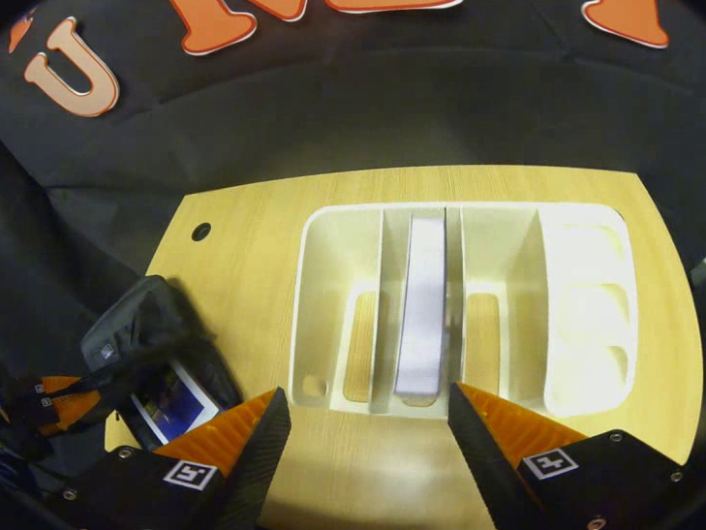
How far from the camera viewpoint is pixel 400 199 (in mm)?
547

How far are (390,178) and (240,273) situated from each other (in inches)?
13.88

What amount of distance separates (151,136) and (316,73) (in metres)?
0.377

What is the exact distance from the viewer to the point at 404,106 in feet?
1.281

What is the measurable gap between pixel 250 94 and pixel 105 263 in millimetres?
848

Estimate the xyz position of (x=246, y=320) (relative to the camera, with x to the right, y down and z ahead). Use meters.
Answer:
(-0.179, 0.105, 0.492)

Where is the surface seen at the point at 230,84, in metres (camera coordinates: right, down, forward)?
(-0.182, -0.305, 0.363)

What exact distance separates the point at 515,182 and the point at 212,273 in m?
0.616

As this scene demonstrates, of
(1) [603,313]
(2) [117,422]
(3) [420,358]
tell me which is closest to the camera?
(3) [420,358]

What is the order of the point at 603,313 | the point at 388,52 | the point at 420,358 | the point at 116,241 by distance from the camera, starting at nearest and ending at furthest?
the point at 420,358
the point at 603,313
the point at 388,52
the point at 116,241

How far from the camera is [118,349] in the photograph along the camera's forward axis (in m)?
0.426

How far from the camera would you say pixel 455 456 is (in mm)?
300

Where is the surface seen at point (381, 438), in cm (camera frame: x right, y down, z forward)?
(3.5, 24.9, 33.6)

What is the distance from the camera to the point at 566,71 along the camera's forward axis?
0.242 metres

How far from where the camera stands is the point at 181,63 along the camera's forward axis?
1.005ft

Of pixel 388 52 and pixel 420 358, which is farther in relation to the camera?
pixel 388 52

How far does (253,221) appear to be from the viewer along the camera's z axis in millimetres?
619

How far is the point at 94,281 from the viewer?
741mm

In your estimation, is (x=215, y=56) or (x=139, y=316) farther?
(x=139, y=316)

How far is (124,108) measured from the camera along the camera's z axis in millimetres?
381

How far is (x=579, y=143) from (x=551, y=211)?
0.275 meters

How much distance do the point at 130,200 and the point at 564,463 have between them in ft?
3.327

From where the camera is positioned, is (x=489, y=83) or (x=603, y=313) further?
(x=489, y=83)
